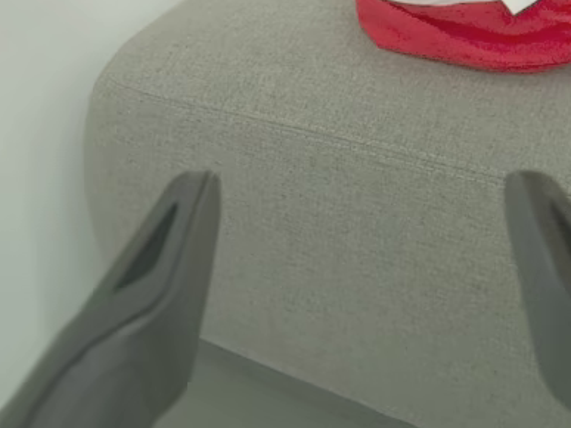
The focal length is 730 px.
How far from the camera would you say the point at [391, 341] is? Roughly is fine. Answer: roughly 19 in
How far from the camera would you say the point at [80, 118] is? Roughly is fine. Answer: roughly 26 in
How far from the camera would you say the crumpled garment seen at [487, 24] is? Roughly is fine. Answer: roughly 16 in
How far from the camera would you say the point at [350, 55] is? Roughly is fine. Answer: roughly 19 in
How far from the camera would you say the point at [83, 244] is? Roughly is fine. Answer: roughly 28 in
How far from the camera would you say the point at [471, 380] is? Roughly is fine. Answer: roughly 18 in
